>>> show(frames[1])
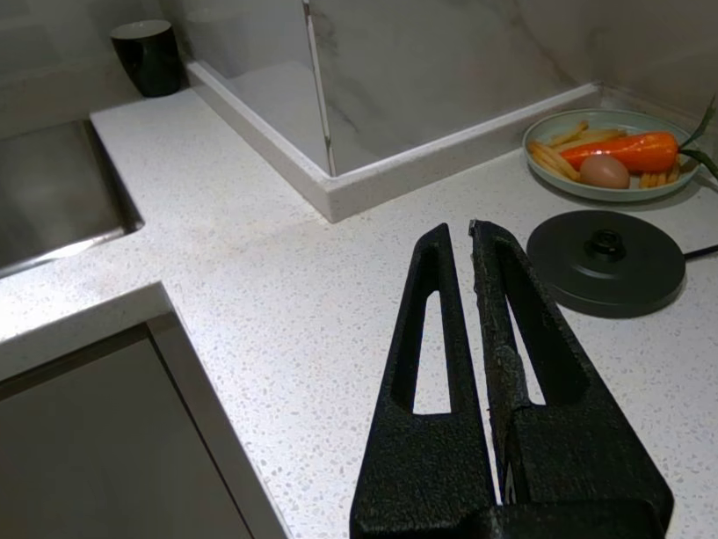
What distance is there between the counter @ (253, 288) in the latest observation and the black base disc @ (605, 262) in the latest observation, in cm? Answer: Straight line: 31.4 centimetres.
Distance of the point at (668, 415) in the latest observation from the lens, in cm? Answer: It's about 37.1 centimetres away.
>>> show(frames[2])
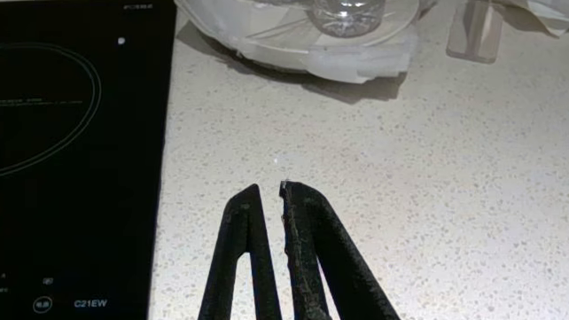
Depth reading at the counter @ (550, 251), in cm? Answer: That's 40.3 centimetres.
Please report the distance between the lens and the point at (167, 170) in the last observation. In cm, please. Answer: Somewhere near 44.4 centimetres.
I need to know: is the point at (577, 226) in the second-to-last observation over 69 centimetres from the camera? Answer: no
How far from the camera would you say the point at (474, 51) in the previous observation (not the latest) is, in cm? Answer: It's about 59.2 centimetres away.
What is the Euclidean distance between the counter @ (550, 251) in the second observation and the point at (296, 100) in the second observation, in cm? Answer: Looks like 23.3 centimetres.
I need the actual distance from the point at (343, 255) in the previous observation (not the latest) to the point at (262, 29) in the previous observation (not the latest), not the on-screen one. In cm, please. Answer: It comes to 24.7 centimetres.
